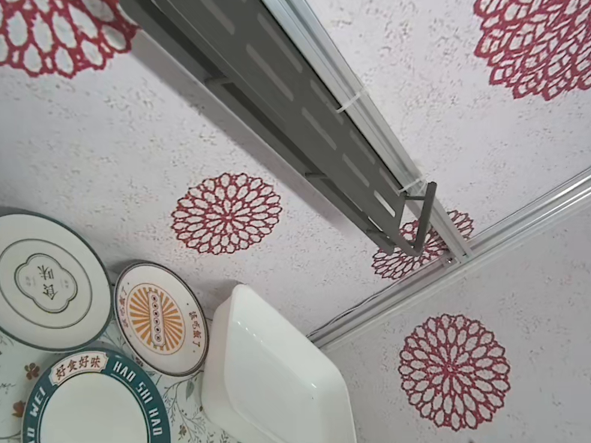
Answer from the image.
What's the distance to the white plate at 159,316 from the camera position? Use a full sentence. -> The white plate at 159,316 has a depth from the camera of 624 mm.
